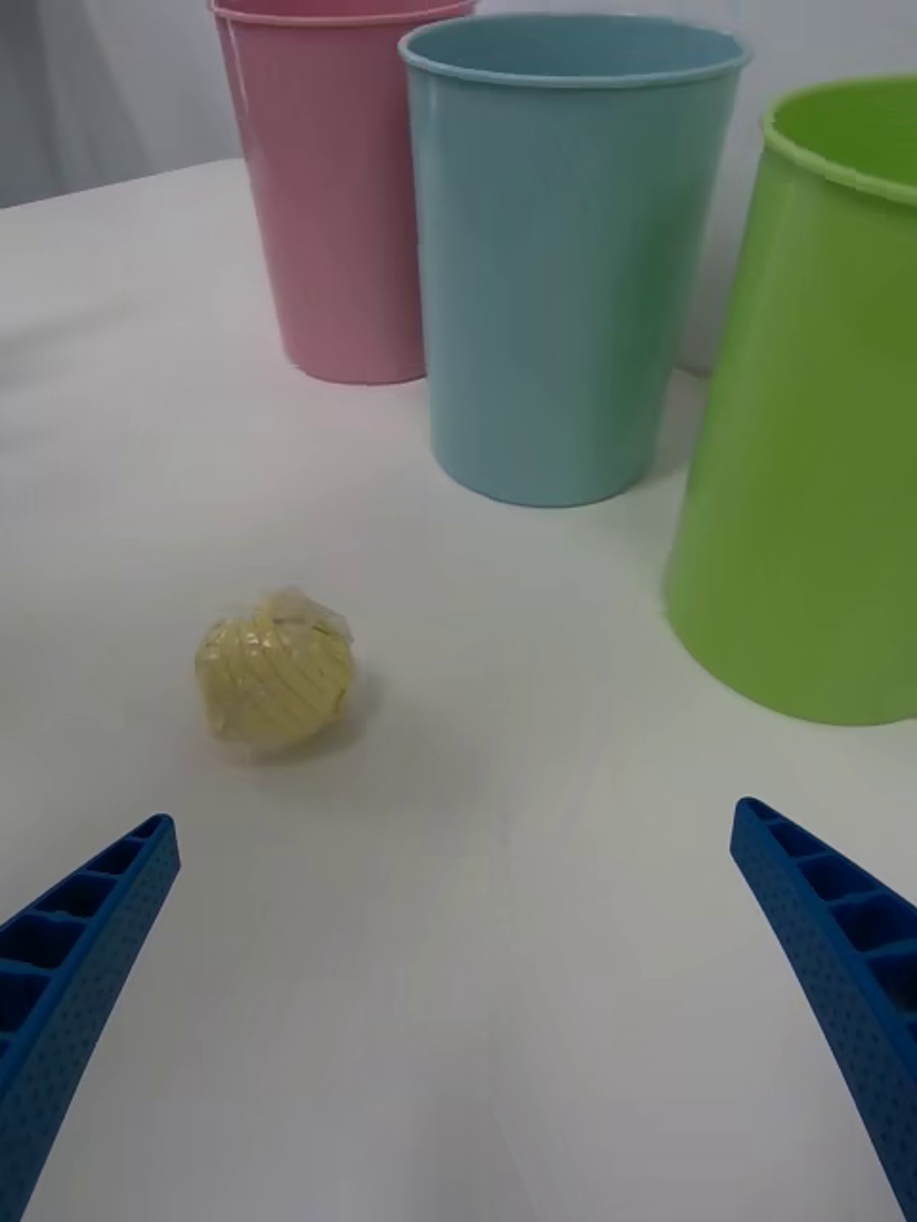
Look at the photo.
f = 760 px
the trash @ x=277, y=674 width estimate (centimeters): 6.6
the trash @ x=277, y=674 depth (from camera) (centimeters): 31.0
